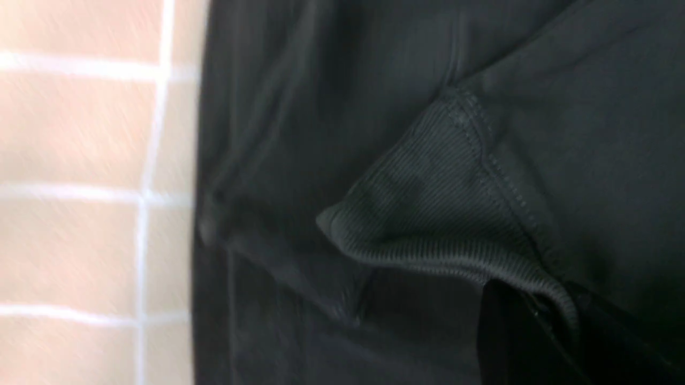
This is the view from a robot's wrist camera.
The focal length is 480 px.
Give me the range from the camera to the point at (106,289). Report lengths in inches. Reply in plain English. 5.9 inches from the camera.
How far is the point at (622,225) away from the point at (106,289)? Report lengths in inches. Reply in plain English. It's about 6.3 inches.
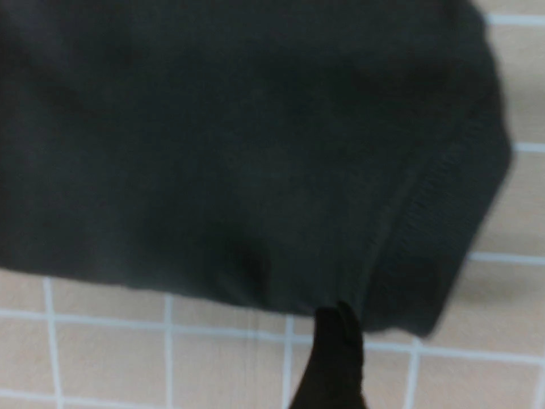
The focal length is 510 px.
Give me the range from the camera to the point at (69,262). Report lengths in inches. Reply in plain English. 7.7 inches from the camera.
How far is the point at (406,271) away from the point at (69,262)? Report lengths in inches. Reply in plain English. It's about 4.9 inches.
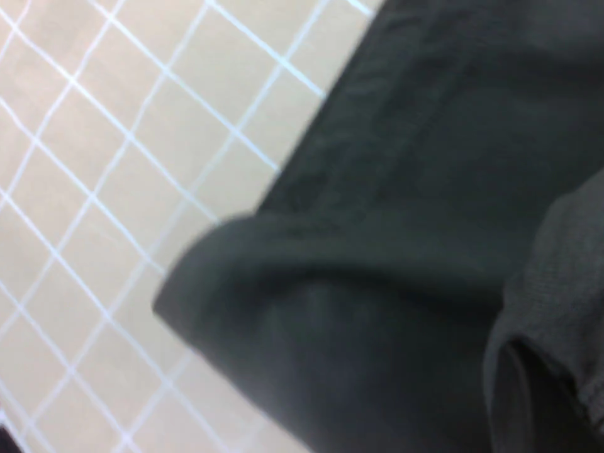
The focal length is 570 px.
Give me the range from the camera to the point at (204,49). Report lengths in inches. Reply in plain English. 11.5 inches from the camera.
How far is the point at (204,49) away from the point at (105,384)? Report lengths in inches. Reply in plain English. It's about 7.3 inches.
